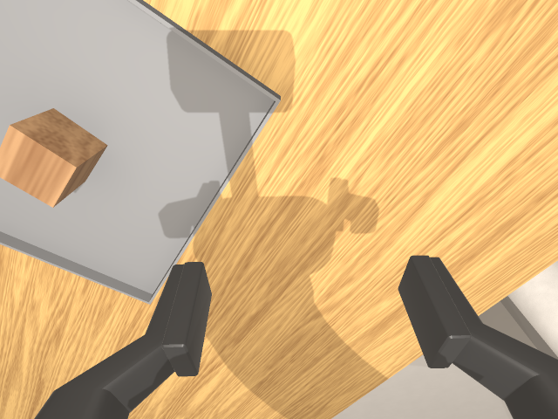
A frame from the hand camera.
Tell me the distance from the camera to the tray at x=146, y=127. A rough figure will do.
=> 0.21 m.
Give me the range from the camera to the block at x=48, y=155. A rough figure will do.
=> 0.18 m.
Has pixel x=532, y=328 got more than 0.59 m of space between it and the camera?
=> Yes.
